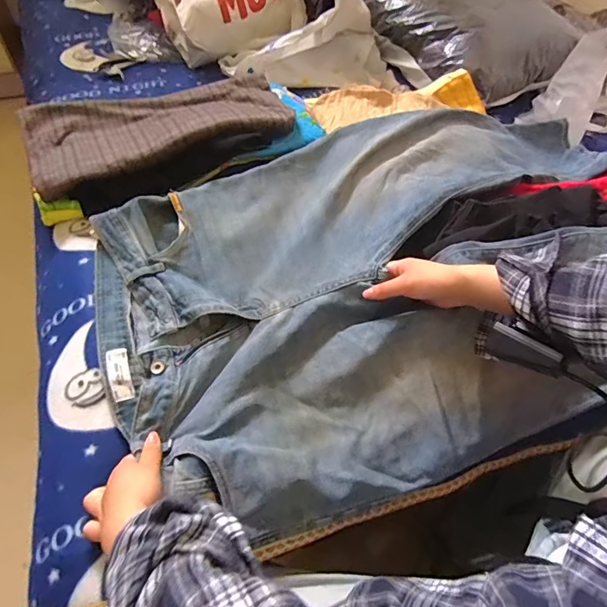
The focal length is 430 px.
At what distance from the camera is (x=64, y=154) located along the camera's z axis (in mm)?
642

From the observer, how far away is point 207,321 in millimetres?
560

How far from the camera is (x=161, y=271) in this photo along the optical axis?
58.2cm

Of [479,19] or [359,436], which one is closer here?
[359,436]

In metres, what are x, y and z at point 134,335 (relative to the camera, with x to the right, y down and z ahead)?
(-0.215, 0.041, 0.542)

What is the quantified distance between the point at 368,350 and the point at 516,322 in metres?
0.169

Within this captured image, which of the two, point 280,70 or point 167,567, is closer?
point 167,567

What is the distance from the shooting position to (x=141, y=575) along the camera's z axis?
0.275 m

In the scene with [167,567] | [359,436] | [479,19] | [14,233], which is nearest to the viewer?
[167,567]

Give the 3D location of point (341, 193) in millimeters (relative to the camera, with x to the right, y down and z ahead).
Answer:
(56, -163, 629)

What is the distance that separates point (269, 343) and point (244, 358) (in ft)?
0.113

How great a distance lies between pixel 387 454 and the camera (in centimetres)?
50.2

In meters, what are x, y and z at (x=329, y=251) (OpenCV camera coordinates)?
(0.037, -0.072, 0.590)

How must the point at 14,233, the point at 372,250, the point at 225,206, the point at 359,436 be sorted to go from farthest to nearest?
the point at 14,233, the point at 225,206, the point at 372,250, the point at 359,436

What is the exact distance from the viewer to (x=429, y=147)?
678mm

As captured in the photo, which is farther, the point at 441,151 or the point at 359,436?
the point at 441,151

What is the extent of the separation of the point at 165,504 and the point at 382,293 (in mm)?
324

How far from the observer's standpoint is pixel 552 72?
0.913 metres

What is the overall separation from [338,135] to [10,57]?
142.4cm

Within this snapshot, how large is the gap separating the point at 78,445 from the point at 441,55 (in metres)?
0.946

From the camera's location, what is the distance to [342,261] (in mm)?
572

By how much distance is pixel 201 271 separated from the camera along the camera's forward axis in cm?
58.9

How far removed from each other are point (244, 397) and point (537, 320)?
0.315 m
